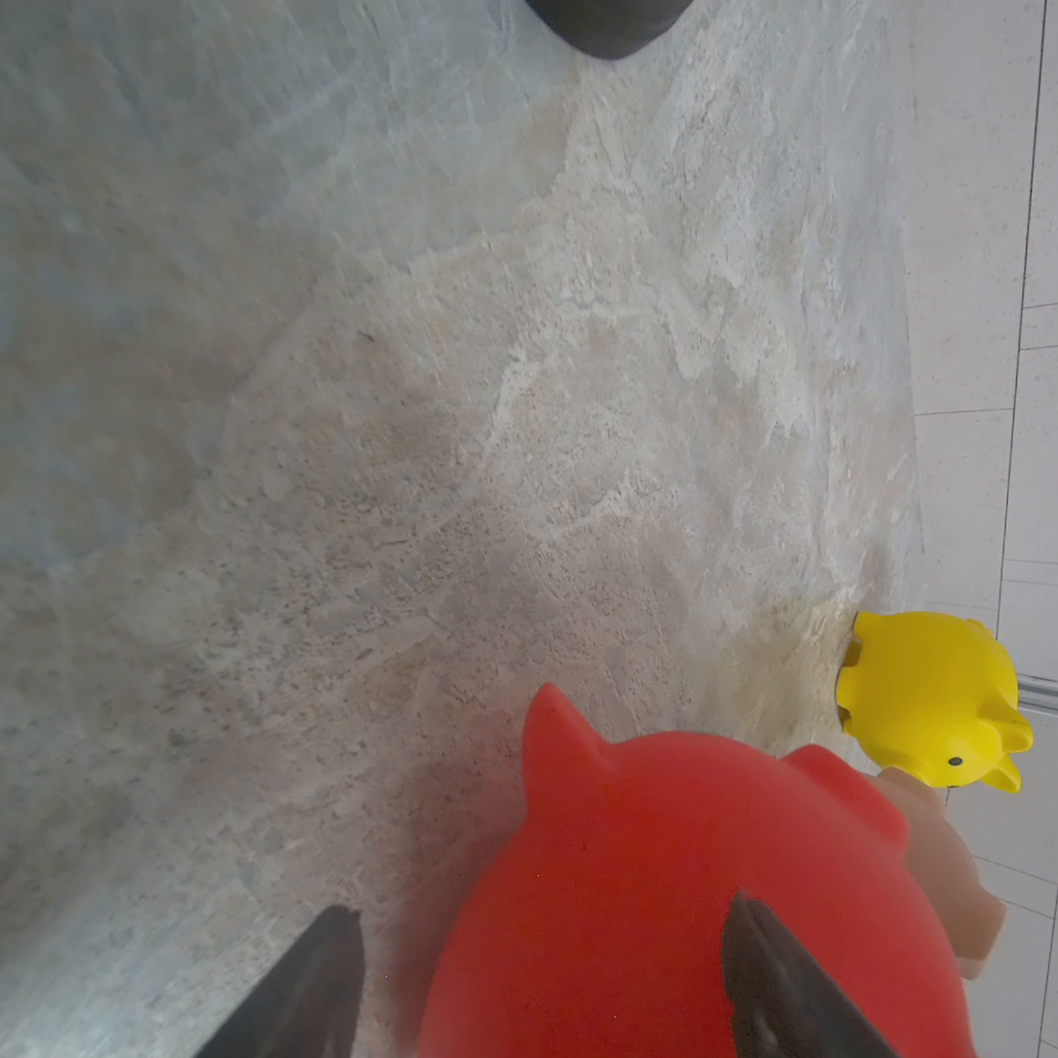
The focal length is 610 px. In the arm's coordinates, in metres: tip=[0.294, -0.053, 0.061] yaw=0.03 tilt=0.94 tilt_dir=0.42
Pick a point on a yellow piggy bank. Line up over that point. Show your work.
Yellow piggy bank: pixel (930, 682)
Where the gripper would land: (359, 817)
Error right in the picture: about 0.386 m
Error up in the picture: about -0.062 m (as if seen from straight overhead; perspective puts the point's pixel above the landing spot)
Picture right, in the arm's axes = (cos(yaw), sin(yaw)) = (cos(0.03), sin(0.03)) = (1.000, 0.030)
Picture up, in the arm's axes = (-sin(yaw), cos(yaw)) = (-0.030, 1.000)
Move = error right * picture right + error up * picture up = 0.386 * (1.000, 0.030) + (-0.062) * (-0.030, 1.000) = (0.388, -0.050) m
New position = tip + move = (0.294, -0.053) + (0.388, -0.050) = (0.682, -0.103) m
Length of the move = sqrt(0.388^2 + (-0.050)^2) = 0.391 m
Lined up already (within 0.02 m)? 0.391 >= 0.02, so no
